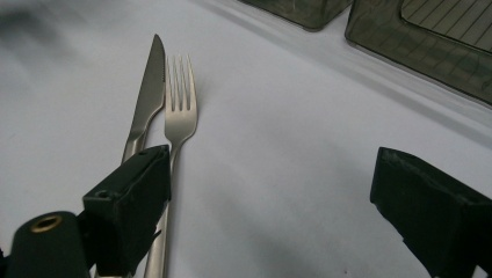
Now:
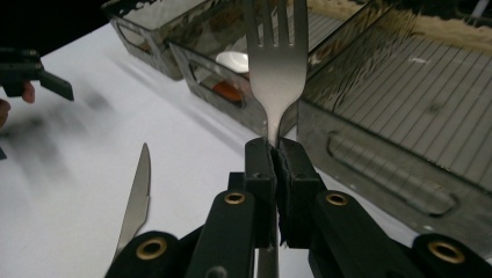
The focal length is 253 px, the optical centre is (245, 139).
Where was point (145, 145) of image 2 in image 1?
[157, 36]
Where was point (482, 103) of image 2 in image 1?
out of view
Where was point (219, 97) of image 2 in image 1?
out of view
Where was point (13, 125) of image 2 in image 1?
out of view
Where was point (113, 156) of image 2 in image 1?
[118, 47]
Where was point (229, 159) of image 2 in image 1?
[261, 48]
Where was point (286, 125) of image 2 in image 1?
[331, 10]
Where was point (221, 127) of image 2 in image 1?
[249, 19]
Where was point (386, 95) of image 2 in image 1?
out of view
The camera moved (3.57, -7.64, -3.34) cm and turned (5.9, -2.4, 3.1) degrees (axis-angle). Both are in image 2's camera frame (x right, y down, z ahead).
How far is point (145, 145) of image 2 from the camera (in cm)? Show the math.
Same point in image 1: (157, 36)
Lens distortion: small
Without the rotation = (157, 36) rotated by (-5.9, 2.4, -3.1) degrees = (167, 71)
Shift in y = 71 - 145 = -74 px
Pixels from centre = 71 - 139 = -68 px
Depth = (focal length · move down - pixels from centre · move ahead) / shift = (253 · (-7.64) - (-68) · (-3.34)) / (-74) = (-1932.92 - 227.12) / (-74) = -2160.04 / (-74) = 29.2 cm
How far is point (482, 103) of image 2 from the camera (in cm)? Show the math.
Same point in image 1: out of view, so can't triangulate
Estimated depth ≈ 24.4 cm
